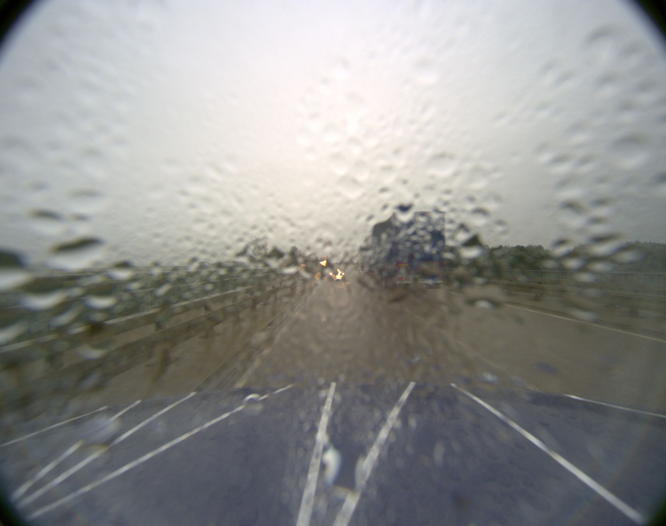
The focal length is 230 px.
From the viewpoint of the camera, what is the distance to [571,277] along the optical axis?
8.00 meters

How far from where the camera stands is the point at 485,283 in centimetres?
1082

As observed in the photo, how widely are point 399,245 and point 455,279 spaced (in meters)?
7.36

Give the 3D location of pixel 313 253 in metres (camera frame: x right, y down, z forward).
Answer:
(-7.00, -4.06, 79.34)

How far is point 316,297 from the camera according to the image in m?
12.0

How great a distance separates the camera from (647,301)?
5980 mm

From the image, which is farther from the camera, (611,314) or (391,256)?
(391,256)

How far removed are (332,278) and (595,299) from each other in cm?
1983

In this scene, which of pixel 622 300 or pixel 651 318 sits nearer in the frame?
pixel 622 300

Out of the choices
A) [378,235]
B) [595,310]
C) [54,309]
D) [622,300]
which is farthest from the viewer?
[378,235]

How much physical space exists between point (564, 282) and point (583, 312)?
1.78 metres

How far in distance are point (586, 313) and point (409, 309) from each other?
485 cm

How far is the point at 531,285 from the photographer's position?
31.4 feet

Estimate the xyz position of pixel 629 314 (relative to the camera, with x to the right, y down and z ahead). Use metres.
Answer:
(7.23, 1.20, 5.73)

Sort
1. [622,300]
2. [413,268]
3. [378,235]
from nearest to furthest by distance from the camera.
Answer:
[622,300] → [413,268] → [378,235]

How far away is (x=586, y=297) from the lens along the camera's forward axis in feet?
21.2

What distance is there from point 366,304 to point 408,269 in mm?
2462

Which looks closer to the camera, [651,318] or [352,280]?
[651,318]

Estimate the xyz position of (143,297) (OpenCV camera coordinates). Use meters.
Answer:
(-5.20, 0.85, 6.37)

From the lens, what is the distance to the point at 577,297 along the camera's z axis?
6.70 m

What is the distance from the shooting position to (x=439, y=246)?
1021 cm

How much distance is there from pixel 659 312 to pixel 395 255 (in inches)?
297

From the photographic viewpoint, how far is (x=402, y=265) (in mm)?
10131
